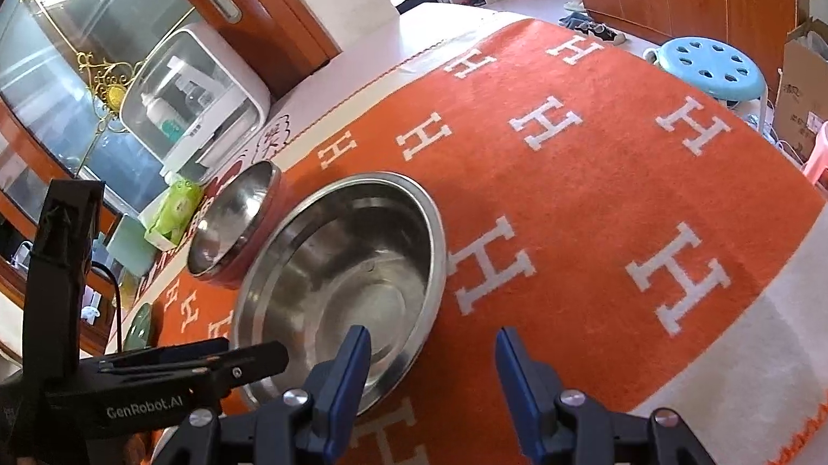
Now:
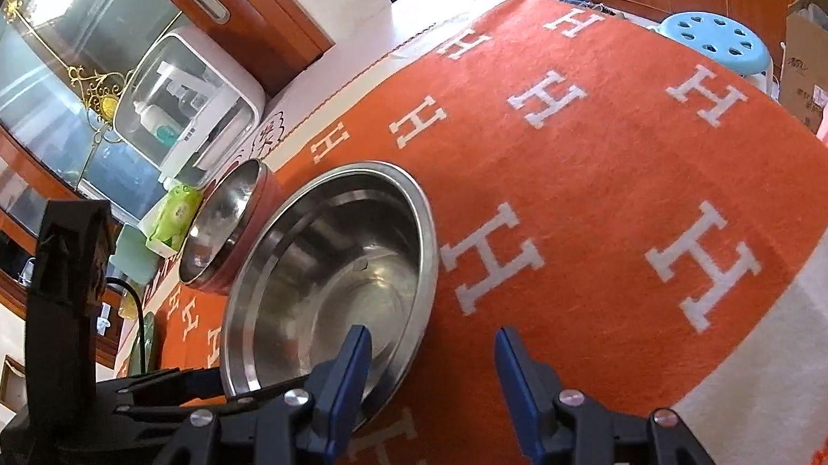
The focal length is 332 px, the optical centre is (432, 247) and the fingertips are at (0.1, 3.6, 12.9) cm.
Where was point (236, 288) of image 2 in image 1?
[247, 282]
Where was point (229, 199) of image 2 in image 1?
[238, 197]
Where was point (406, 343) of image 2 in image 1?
[413, 340]
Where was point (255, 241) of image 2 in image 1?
[268, 240]
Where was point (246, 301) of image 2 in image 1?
[258, 294]
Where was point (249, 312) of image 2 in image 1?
[260, 303]
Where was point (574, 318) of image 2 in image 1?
[561, 320]
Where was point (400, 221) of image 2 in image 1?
[409, 228]
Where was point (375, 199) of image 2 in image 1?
[388, 206]
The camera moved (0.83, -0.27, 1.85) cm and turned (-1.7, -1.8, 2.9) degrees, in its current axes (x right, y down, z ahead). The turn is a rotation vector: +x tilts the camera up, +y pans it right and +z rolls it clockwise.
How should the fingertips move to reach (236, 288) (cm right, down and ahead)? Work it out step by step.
In image 1: (247, 282)
Lens distortion: too large to triangulate
Depth ≈ 18.3 cm
Right of the camera ≈ -12.5 cm
Down from the camera ≈ 2.6 cm
Offset = (right, down, depth) - fingertips = (-12.5, 2.6, 18.3) - (0.1, 3.6, 12.9) = (-12.6, -1.0, 5.4) cm
Between the fingers? no
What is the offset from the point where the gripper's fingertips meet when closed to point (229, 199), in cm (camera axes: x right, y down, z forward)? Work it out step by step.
In image 1: (238, 197)
Lens distortion: too large to triangulate
Depth ≈ 25.7 cm
Right of the camera ≈ -18.3 cm
Down from the camera ≈ -4.4 cm
Offset = (right, down, depth) - fingertips = (-18.3, -4.4, 25.7) - (0.1, 3.6, 12.9) = (-18.4, -8.0, 12.8) cm
Between the fingers? no
